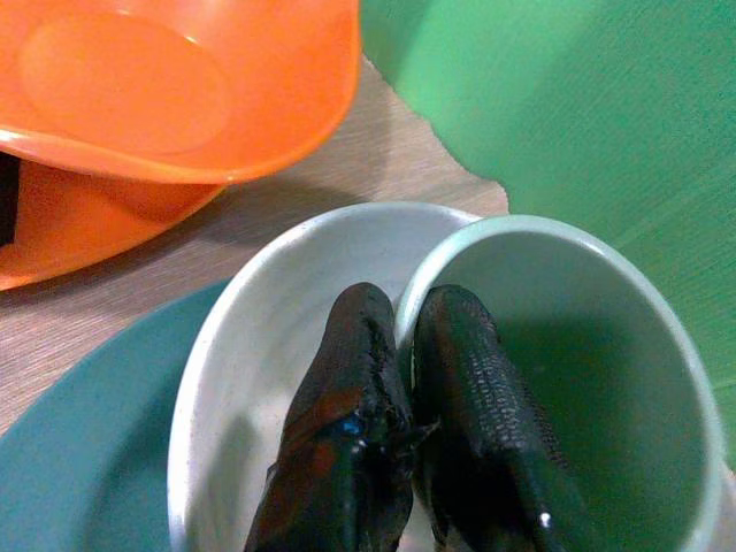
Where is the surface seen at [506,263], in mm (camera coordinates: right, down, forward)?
(32, -2, 110)

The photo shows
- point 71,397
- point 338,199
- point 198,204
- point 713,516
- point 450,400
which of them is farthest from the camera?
point 338,199

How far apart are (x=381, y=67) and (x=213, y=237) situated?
158 mm

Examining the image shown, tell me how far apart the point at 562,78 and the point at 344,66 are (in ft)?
0.323

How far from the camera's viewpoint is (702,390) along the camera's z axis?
97mm

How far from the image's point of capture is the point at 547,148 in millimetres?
226

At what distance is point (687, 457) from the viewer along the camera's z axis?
94mm

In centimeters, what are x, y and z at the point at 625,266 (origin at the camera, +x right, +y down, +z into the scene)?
(5.7, -0.1, 10.4)

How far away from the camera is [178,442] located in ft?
0.320

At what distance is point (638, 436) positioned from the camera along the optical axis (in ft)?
0.340

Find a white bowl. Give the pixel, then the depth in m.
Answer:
(263, 334), 0.129 m

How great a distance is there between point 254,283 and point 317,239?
23 millimetres

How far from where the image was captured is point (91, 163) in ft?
0.404

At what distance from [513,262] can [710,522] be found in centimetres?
6.1

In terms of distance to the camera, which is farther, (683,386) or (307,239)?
(307,239)

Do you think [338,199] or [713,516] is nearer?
[713,516]

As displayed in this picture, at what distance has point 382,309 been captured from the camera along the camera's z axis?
85 mm

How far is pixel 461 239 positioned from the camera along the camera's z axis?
95 millimetres

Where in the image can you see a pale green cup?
(574, 380)
